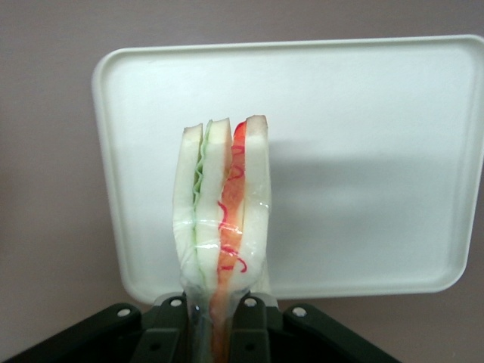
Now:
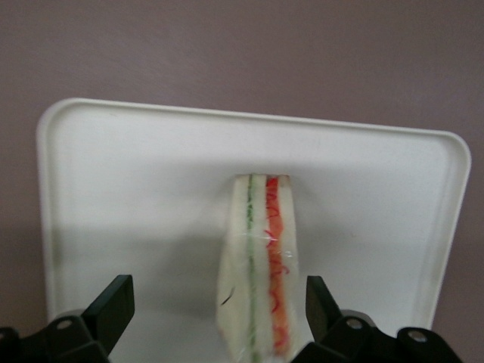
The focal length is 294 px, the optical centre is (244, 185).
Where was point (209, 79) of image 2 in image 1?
[231, 17]
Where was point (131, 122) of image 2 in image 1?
[167, 65]
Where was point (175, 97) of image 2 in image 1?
[203, 38]
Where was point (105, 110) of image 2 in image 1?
[145, 57]
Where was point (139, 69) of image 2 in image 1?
[169, 17]
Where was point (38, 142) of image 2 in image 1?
[93, 93]
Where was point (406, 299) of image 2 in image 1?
[442, 214]
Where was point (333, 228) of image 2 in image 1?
[360, 148]
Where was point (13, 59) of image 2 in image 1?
[69, 23]
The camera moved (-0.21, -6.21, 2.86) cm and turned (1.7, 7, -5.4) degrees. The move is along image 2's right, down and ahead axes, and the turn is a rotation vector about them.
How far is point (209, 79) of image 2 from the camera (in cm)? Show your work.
In image 1: (231, 17)
Lens distortion: small
With the camera's turn undone = (231, 17) rotated by (-1.7, -7, 5.4) degrees = (211, 25)
Disparity in y = 25 - 79 = -54 px
Pixels from centre = 25 - 185 = -160 px
Depth = (focal length * move down - pixels from centre * move ahead) / disparity = (294 * (-6.21) - (-160) * 2.86) / (-54) = (-1825.74 - (-457.6)) / (-54) = -1368.14 / (-54) = 25.3 cm
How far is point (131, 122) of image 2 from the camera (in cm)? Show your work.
In image 1: (167, 65)
Lens distortion: small
With the camera's turn undone = (167, 65) rotated by (-1.7, -7, 5.4) degrees = (140, 62)
Disparity in y = 62 - 122 = -60 px
Pixels from centre = 62 - 185 = -123 px
Depth = (focal length * move down - pixels from centre * move ahead) / disparity = (294 * (-6.21) - (-123) * 2.86) / (-60) = (-1825.74 - (-351.78)) / (-60) = -1473.96 / (-60) = 24.6 cm
